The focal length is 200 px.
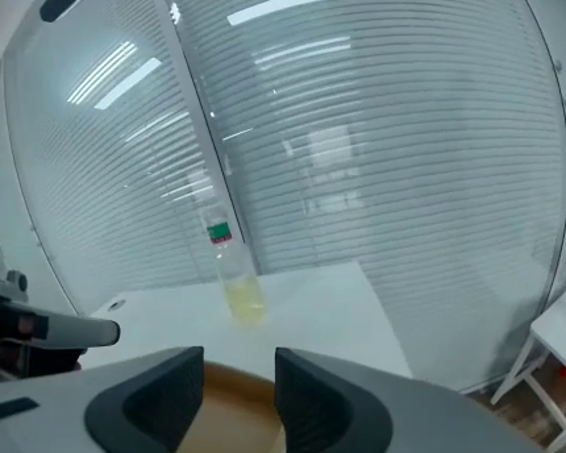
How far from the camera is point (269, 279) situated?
1.468ft

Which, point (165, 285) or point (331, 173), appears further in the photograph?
point (165, 285)

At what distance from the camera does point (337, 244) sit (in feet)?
1.563

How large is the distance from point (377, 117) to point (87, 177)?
853mm

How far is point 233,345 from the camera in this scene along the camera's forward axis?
0.267m

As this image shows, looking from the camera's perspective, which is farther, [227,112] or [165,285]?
[165,285]

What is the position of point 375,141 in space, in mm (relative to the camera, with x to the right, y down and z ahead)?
(200, -182, 412)

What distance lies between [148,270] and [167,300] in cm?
19.4

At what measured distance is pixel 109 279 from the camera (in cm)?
58.3

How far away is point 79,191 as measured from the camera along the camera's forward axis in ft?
1.628

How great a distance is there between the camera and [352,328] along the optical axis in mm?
260

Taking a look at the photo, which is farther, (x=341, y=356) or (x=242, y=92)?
(x=242, y=92)

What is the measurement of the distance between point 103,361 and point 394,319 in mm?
725

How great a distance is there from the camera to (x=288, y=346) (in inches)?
9.82

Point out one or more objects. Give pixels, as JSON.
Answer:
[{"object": "container", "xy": [227, 443]}]

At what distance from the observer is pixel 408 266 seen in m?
0.468

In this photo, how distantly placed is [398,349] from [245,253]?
0.830 ft

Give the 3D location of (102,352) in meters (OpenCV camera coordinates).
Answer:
(-0.377, 0.259, 0.259)
